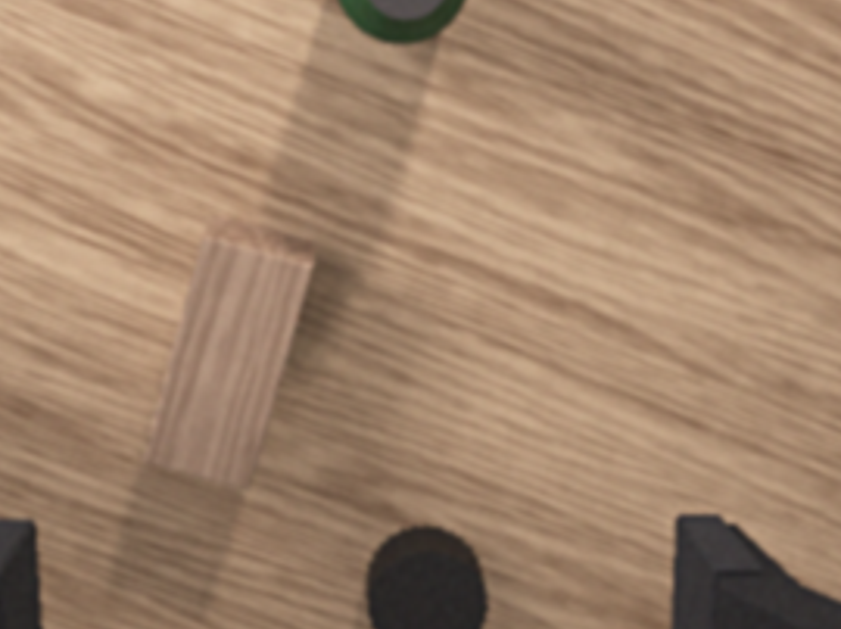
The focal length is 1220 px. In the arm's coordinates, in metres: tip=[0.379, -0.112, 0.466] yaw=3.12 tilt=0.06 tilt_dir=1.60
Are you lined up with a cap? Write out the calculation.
Cap: at (425, 593)
Going straight down, the gripper lands at: (348, 172)
Gap right in the picture ≈ 0.034 m
Gap up in the picture ≈ -0.189 m
Picture right, in the arm's axes = (cos(yaw), sin(yaw)) = (cos(3.12), sin(3.12)) = (-1.000, 0.022)
Picture up, in the arm's axes = (-sin(yaw), cos(yaw)) = (-0.022, -1.000)
Move = gap right × picture right + gap up × picture up = 0.034 × (-1.000, 0.022) + (-0.189) × (-0.022, -1.000) = (-0.030, 0.190) m
Goal = tip + move = (0.379, -0.112) + (-0.030, 0.190) = (0.349, 0.078) m
Distance to move = √((-0.030)² + 0.190²) = 0.192 m
Lined up (within 0.02 m)? 0.192 ≥ 0.02, so no
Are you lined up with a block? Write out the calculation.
Block: at (228, 350)
Going straight down, the gripper lands at: (348, 172)
Gap right in the picture ≈ -0.051 m
Gap up in the picture ≈ -0.066 m
Picture right, in the arm's axes = (cos(yaw), sin(yaw)) = (cos(3.12), sin(3.12)) = (-1.000, 0.022)
Picture up, in the arm's axes = (-sin(yaw), cos(yaw)) = (-0.022, -1.000)
Move = gap right × picture right + gap up × picture up = -0.051 × (-1.000, 0.022) + (-0.066) × (-0.022, -1.000) = (0.052, 0.065) m
Goal = tip + move = (0.379, -0.112) + (0.052, 0.065) = (0.431, -0.047) m
Distance to move = √(0.052² + 0.065²) = 0.083 m
Lined up (within 0.02 m)? 0.083 ≥ 0.02, so no
